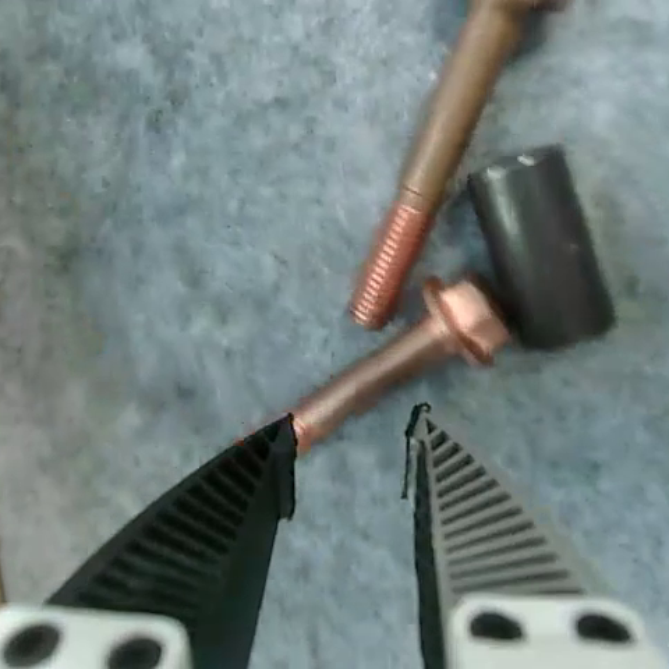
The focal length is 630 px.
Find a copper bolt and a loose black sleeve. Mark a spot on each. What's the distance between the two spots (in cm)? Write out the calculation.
Copper bolt: at (410, 356), depth ≈ 12.7 cm
Loose black sleeve: at (541, 250), depth ≈ 11.1 cm
Offset across the image ≈ 2.8 cm
Depth offset = 12.7 - 11.1 = 1.6 cm
Distance = √(offset across the image² + depth offset²) = √(2.8² + 1.6²) = 3.2 cm
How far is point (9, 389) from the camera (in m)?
0.158
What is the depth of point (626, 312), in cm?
12.5
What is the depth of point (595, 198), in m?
0.120
